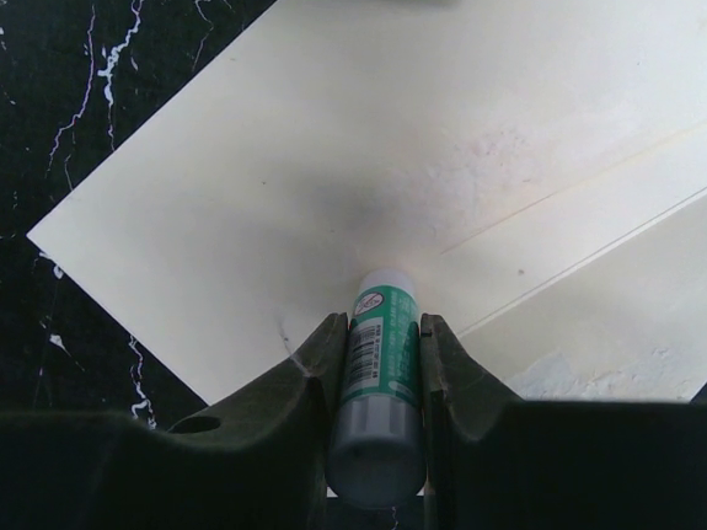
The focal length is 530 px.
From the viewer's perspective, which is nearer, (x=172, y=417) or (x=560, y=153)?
(x=560, y=153)

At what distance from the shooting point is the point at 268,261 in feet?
0.568

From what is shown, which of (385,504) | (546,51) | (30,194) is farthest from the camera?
(30,194)

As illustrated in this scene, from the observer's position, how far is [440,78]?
140mm

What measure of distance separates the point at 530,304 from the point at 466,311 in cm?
2.0

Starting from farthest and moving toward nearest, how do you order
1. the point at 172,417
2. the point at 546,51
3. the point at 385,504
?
the point at 172,417
the point at 546,51
the point at 385,504

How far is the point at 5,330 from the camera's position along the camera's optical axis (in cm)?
20.4

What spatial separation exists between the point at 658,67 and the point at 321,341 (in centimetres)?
11.0

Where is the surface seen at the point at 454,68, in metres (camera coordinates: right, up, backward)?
(0.027, 0.052, -0.138)

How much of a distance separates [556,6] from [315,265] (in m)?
0.100

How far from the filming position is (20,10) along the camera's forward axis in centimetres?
15.3

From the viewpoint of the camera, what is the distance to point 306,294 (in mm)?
176

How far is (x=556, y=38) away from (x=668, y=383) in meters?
0.118

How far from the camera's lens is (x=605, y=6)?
0.126 metres

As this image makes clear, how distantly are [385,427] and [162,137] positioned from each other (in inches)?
4.31

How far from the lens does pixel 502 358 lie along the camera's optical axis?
174 millimetres

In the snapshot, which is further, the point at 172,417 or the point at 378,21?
the point at 172,417

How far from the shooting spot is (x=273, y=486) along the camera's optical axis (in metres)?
0.067

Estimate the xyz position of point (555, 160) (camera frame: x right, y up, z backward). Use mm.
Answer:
(57, 29, -144)

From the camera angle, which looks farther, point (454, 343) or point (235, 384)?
point (235, 384)

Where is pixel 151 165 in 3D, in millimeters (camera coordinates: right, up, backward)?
(-60, 30, -166)

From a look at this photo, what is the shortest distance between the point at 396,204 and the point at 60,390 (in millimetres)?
150

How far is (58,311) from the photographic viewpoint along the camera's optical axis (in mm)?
197
